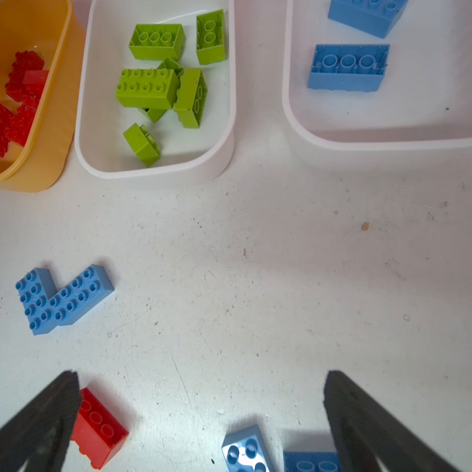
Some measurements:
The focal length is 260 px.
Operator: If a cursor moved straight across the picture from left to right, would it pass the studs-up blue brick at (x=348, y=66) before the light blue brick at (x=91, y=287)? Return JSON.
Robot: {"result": "no"}
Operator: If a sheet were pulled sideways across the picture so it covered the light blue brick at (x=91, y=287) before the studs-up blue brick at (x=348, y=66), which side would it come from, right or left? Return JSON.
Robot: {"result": "left"}
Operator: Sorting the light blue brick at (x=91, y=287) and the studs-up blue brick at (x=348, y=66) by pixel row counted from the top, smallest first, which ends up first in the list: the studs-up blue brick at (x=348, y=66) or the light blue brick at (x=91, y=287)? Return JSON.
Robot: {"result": "the studs-up blue brick"}
